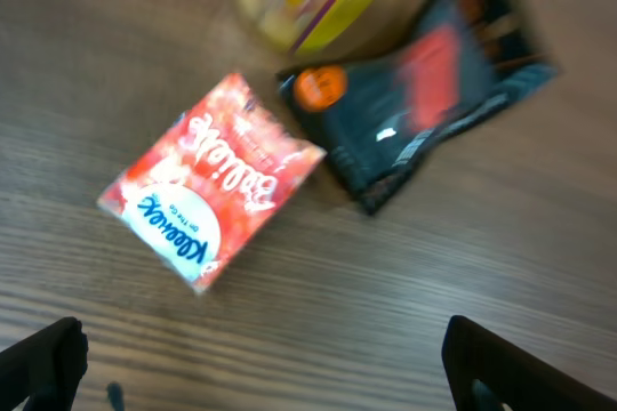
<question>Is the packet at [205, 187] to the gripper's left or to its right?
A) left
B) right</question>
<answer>A) left</answer>
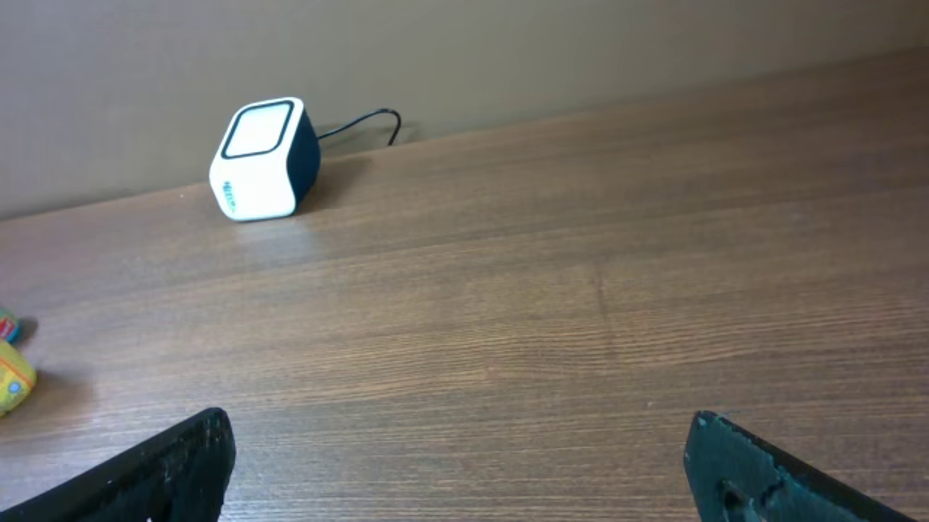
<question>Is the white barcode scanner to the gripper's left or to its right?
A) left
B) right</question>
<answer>A) left</answer>
